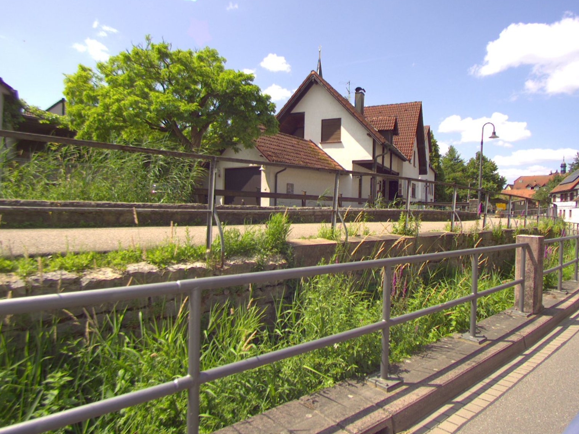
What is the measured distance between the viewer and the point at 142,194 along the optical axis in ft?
31.1

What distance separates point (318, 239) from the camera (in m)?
5.08

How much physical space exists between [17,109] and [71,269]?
14.0 metres

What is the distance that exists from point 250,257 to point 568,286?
6.68m

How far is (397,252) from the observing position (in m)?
6.18

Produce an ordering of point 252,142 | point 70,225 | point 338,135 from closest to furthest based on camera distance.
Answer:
point 70,225 < point 252,142 < point 338,135

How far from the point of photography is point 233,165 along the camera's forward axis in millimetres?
17936

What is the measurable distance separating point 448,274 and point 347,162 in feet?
46.6

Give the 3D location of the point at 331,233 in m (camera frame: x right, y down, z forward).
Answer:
(0.60, 0.23, 5.41)

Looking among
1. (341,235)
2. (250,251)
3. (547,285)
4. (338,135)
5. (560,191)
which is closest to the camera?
(250,251)

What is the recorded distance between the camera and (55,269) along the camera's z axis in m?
3.13

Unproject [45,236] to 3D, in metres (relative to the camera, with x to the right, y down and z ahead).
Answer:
(-2.74, 0.21, 4.32)

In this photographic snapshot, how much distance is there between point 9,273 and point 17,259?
0.19 metres

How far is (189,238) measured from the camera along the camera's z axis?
4.68 metres

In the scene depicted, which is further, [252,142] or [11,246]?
[252,142]

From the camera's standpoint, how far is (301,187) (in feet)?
60.5

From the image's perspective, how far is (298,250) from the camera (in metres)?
4.65

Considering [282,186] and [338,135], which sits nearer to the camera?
[282,186]

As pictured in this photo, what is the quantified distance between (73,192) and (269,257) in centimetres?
657

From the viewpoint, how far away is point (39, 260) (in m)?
3.25

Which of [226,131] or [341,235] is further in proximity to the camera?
[226,131]

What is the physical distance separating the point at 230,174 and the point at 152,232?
13.4 m

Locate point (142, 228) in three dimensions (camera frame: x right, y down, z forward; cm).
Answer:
(-222, 17, 576)
